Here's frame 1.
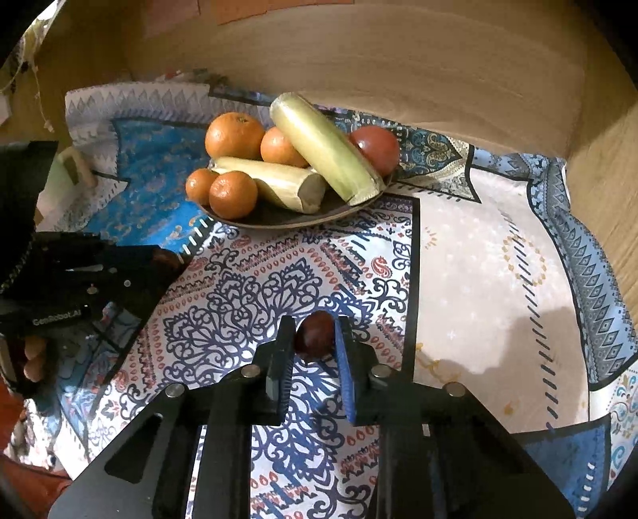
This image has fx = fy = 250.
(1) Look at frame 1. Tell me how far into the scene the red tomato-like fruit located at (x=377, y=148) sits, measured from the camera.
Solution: 17.8 centimeters
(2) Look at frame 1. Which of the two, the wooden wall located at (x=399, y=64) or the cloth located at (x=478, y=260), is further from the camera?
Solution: The wooden wall
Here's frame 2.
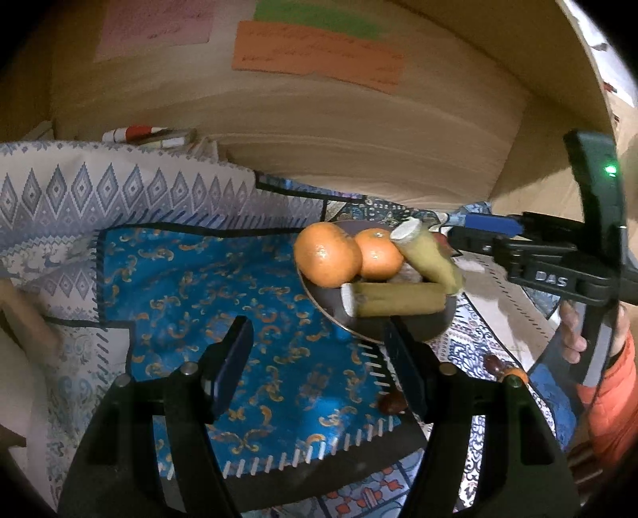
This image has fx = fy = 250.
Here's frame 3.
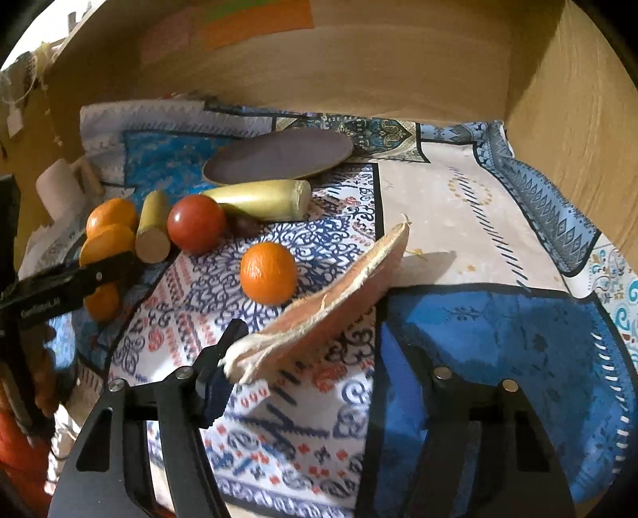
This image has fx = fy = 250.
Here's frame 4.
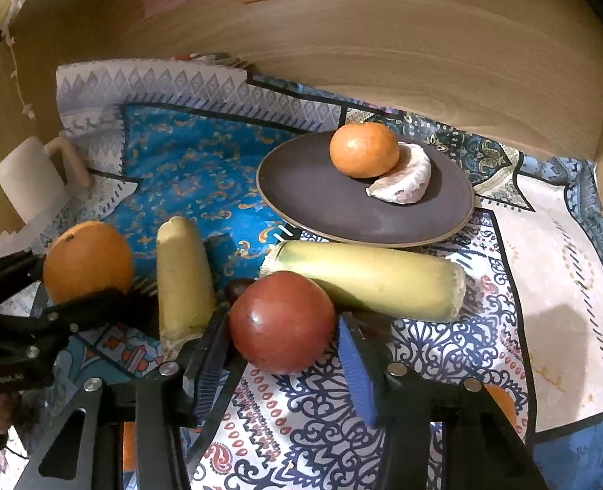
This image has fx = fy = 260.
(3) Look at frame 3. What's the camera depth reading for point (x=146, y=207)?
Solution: 20.7 centimeters
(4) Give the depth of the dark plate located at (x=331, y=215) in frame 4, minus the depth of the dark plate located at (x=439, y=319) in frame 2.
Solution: -3.9 centimeters
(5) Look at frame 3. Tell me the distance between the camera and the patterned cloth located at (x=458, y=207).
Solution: 20.1 centimeters
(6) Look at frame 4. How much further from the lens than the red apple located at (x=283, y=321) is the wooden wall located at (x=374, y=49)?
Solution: 14.0 centimeters
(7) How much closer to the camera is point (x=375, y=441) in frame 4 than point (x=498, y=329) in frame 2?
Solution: 15.9 centimeters
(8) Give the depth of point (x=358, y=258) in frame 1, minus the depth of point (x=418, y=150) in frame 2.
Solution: -16.1 centimeters
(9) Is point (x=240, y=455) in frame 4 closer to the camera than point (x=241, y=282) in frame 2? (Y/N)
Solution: Y
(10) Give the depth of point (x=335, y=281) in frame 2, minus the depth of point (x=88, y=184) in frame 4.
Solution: -4.7 centimeters
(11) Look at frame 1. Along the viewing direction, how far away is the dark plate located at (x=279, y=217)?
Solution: 18.6 centimeters
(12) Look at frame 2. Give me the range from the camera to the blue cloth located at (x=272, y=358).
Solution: 19.1 centimeters
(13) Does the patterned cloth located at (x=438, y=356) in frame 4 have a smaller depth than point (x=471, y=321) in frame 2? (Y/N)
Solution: Y
